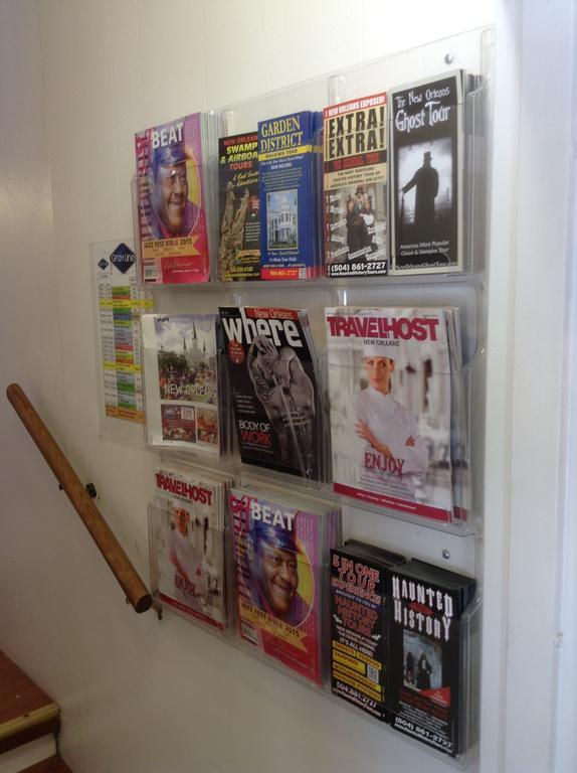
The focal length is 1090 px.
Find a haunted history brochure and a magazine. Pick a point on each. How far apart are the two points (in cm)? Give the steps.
Haunted history brochure: pixel (428, 653), depth ≈ 134.4 cm
Magazine: pixel (280, 576), depth ≈ 153.4 cm
Offset across the image ≈ 19.4 cm
Depth offset = 153.4 − 134.4 = 19.0 cm
Straight-line distance = √(offset across the image² + depth offset²) = √(19.4² + 19.0²) = 27.2 cm
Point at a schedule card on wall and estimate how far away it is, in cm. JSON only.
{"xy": [121, 328], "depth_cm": 190.3}
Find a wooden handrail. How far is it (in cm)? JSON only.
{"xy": [80, 502], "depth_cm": 198.3}
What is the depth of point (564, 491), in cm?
115.4
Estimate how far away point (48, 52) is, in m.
2.012
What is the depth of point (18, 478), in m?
2.411
